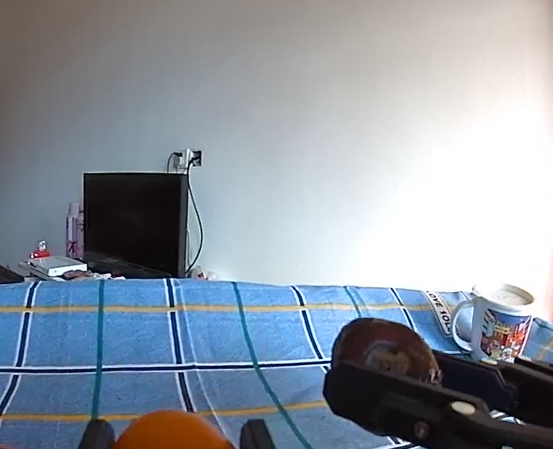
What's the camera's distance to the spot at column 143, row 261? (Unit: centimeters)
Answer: About 182.1 cm.
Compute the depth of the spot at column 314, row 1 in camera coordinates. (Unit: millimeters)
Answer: Maybe 1476 mm.
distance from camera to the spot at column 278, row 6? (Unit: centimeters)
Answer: About 156.8 cm.
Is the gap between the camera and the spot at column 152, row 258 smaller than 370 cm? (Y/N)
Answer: Y
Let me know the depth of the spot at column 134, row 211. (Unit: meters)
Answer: Around 1.844 m.
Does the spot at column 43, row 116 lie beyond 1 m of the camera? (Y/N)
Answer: Y
